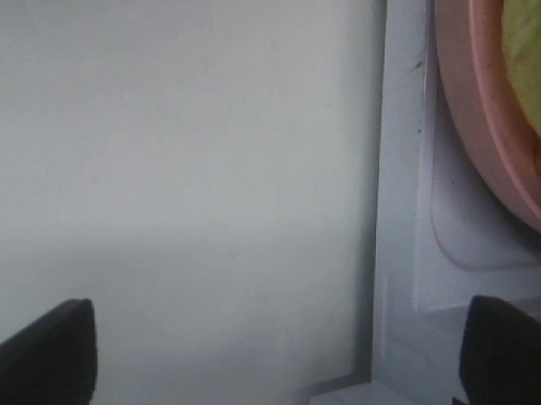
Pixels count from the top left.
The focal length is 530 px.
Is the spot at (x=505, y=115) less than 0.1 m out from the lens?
no
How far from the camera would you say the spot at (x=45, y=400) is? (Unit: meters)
0.096 m
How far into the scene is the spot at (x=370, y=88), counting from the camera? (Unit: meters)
0.268 m
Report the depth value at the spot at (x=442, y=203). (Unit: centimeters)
23.9 cm
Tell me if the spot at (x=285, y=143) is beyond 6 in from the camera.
yes
